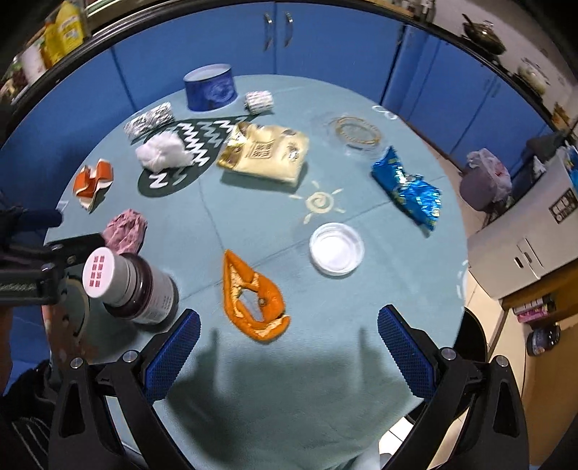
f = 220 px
Estimate the true distance between the jar at (126,286) and the blue tub at (210,87).
Options: 139mm | 269mm | 522mm | 1013mm
269mm
How far is the blue tub at (210,87) from where the picture was taken?
Options: 229mm | 147mm
229mm
So how far away from us is the jar at (126,286) in this picture?
Options: 205mm | 46mm | 97mm | 434mm
97mm
In three-dimensional space, how far apart are point (309,185) and point (454,178)?
Options: 6428mm | 1391mm | 2990mm | 13821mm
1391mm
Could you work out the distance between point (231,175) and point (234,314)?
Options: 570mm | 274mm | 132mm
132mm
Tell me the distance from the camera to point (447,190).
Options: 784mm | 406mm | 109mm | 210mm
210mm
Camera-to-point (231,175) range?
Options: 204mm | 38mm | 117mm | 67mm
204mm
Say the depth of point (172,91).
Options: 498mm | 342mm
342mm
